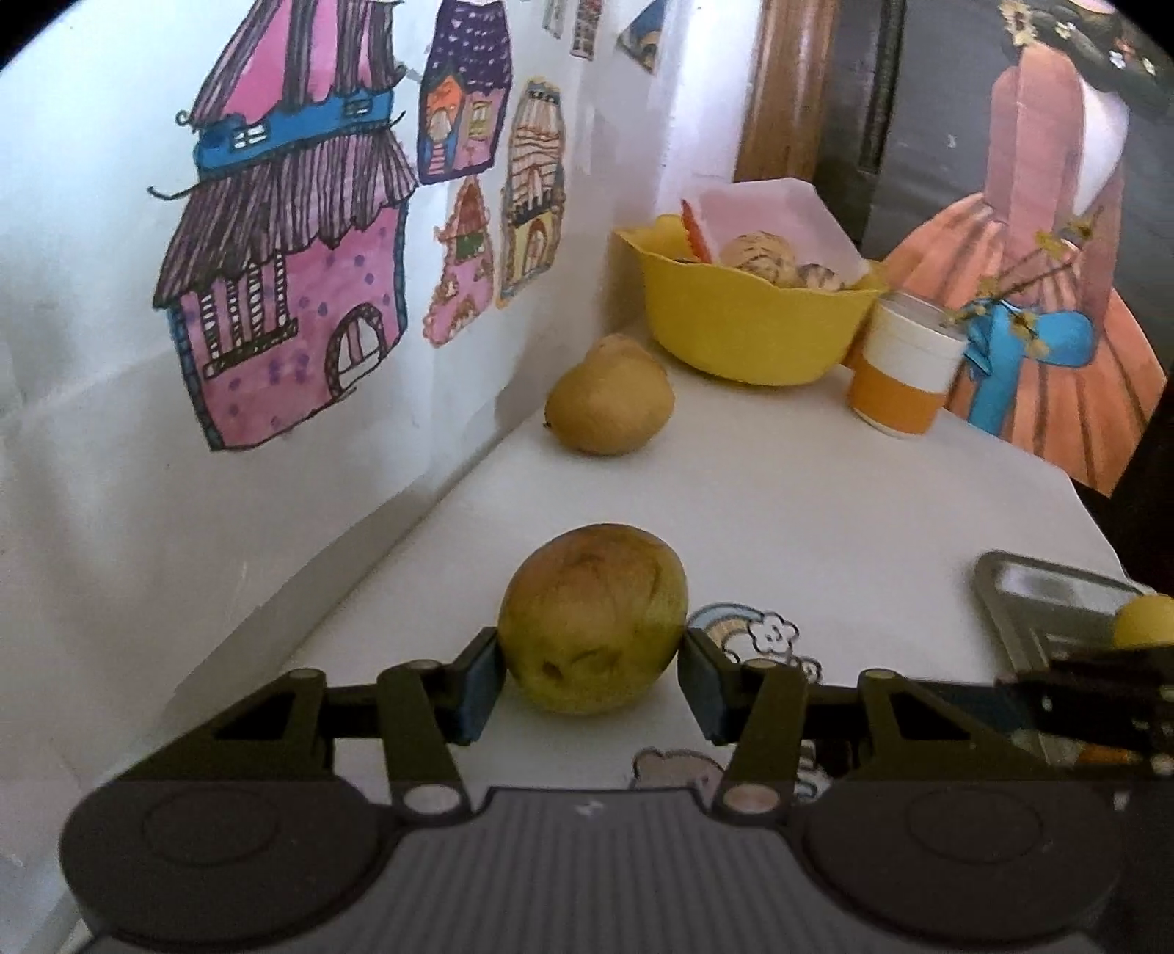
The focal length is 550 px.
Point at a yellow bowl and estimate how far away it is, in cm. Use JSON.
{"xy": [740, 322], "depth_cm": 33.8}
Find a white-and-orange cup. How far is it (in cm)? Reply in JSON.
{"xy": [905, 366], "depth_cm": 34.8}
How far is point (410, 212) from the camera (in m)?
0.132
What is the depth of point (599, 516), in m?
0.245
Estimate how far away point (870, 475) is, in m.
0.319
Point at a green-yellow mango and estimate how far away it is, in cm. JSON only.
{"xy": [594, 616], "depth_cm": 12.8}
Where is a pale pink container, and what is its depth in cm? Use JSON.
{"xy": [771, 208], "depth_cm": 35.6}
